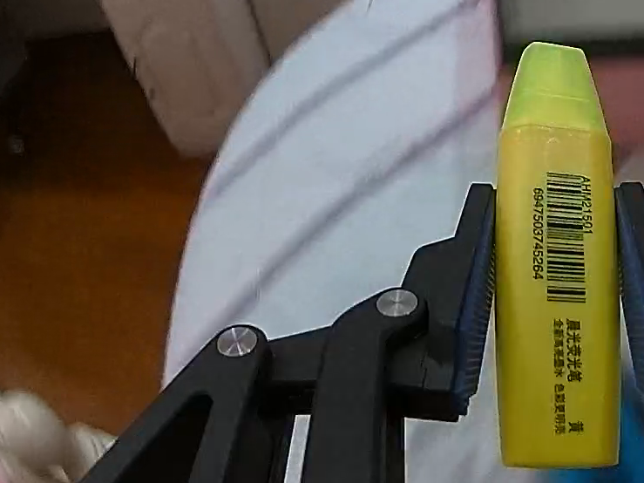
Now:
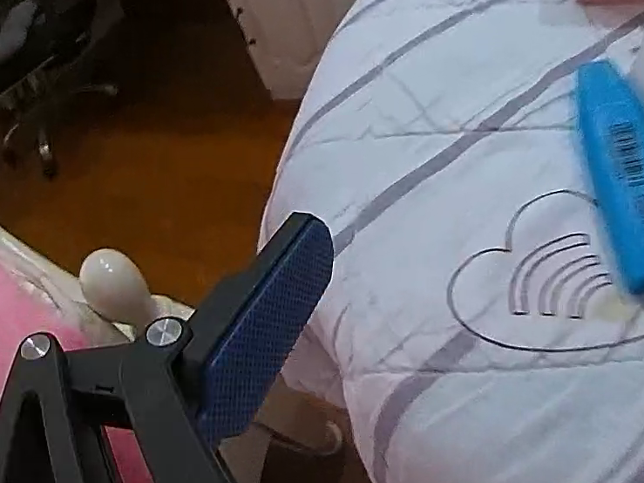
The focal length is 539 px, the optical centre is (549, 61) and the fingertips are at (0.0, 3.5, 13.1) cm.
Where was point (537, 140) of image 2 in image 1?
[477, 428]
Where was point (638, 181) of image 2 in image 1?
out of view
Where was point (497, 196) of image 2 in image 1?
out of view
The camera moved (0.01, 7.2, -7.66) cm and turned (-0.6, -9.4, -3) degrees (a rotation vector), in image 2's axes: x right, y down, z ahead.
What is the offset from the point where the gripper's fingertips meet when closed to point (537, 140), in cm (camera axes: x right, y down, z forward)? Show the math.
Same point in image 1: (477, 428)
Lens distortion: too large to triangulate
Depth ≈ 20.9 cm
Right of the camera = (x - centre x) · depth / focal length = (537 - 549) · 20.9 / 539 = -0.5 cm
Down from the camera = (y - centre y) · depth / focal length = (140 - 61) · 20.9 / 539 = 3.1 cm
Offset = (right, down, depth) - fingertips = (-0.5, 3.1, 20.9) - (0.0, 3.5, 13.1) = (-0.5, -0.4, 7.8) cm
Between the fingers? no
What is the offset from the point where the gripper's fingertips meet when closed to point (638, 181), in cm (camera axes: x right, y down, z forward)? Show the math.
Same point in image 1: out of view, so can't triangulate
Depth ≈ 17.6 cm
Right of the camera = (x - centre x) · depth / focal length = (638 - 549) · 17.6 / 539 = 2.9 cm
Down from the camera = (y - centre y) · depth / focal length = (181 - 61) · 17.6 / 539 = 3.9 cm
Offset = (right, down, depth) - fingertips = (2.9, 3.9, 17.6) - (0.0, 3.5, 13.1) = (2.9, 0.4, 4.5) cm
Between the fingers? no
